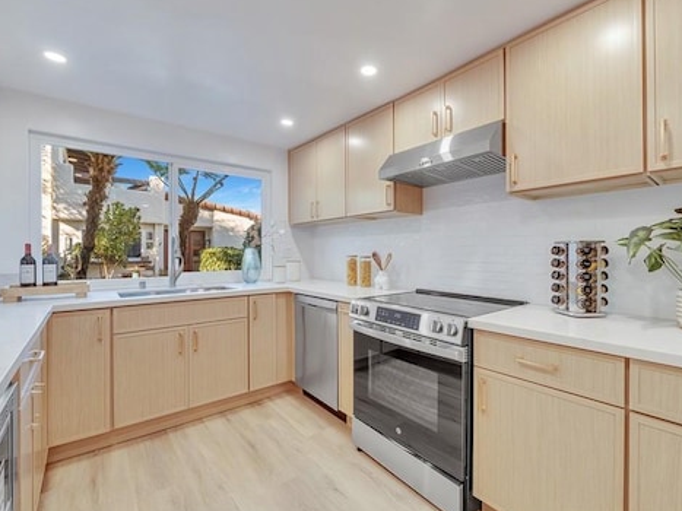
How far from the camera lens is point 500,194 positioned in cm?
210

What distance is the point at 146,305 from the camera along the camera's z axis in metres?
2.37

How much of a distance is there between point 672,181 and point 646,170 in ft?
0.94

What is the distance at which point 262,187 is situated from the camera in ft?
11.7

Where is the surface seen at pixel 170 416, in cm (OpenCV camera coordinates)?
(-117, 112, 250)

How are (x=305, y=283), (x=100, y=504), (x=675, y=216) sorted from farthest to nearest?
1. (x=305, y=283)
2. (x=100, y=504)
3. (x=675, y=216)

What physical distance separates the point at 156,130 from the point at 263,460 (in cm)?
258

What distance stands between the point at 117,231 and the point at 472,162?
2.68 meters

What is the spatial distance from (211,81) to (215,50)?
1.18ft

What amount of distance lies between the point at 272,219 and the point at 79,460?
228 centimetres

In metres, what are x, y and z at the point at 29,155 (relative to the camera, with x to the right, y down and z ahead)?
(-2.08, -0.67, 2.49)

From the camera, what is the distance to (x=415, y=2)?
4.87 feet

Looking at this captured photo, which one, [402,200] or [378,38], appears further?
[402,200]

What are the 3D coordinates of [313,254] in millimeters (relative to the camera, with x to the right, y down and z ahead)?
(-280, -8, 3788)

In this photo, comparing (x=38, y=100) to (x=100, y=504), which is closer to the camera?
(x=100, y=504)

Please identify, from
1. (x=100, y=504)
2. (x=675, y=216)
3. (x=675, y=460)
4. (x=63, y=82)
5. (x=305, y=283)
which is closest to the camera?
(x=675, y=460)

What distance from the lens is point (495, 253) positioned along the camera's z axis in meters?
2.13

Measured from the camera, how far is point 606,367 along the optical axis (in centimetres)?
115

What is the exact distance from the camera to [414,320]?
176 centimetres

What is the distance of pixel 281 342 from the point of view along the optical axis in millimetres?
2927

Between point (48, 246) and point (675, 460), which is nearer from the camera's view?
point (675, 460)

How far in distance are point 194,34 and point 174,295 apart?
1583 millimetres

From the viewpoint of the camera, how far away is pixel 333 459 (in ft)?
6.79
